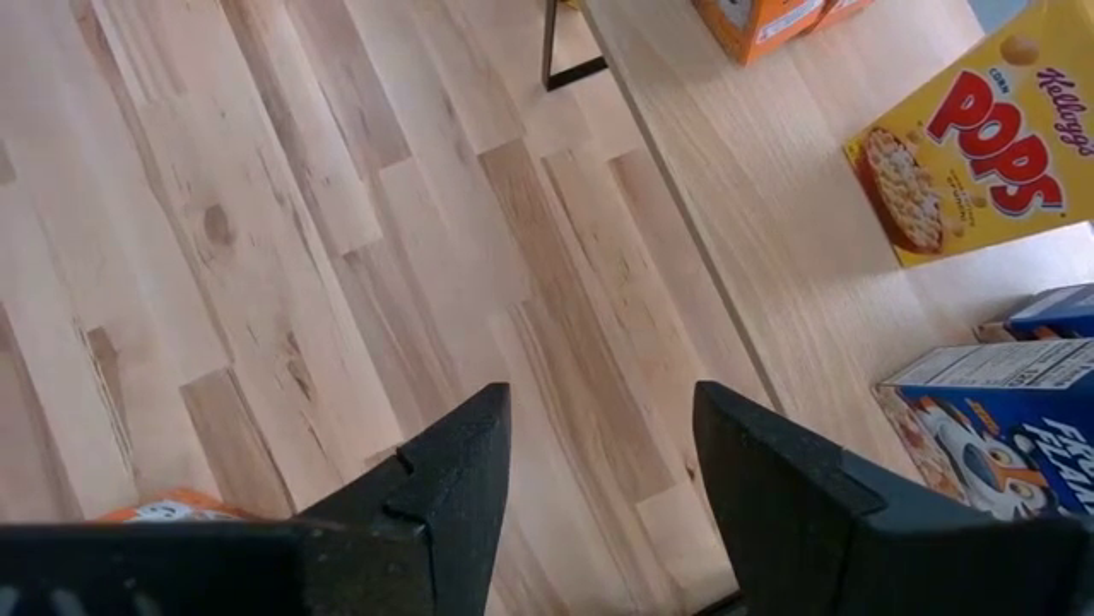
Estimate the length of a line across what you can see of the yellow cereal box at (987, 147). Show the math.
Physical span ~ 7.3 cm
Edge pixels: (964, 57), (1012, 238)
Apparent span = sqrt((1012 - 964)**2 + (238 - 57)**2) = 187 px
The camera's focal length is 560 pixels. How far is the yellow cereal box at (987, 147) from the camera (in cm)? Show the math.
Depth = focal length * physical span / apparent span = 560 * 7.3 / 187 = 21.9 cm
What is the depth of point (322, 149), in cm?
42.0
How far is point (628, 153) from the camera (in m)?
0.435
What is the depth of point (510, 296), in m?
0.417
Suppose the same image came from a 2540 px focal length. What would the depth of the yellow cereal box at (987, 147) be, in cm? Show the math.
Depth = focal length * physical span / apparent span = 2540 * 7.3 / 187 = 99.2 cm
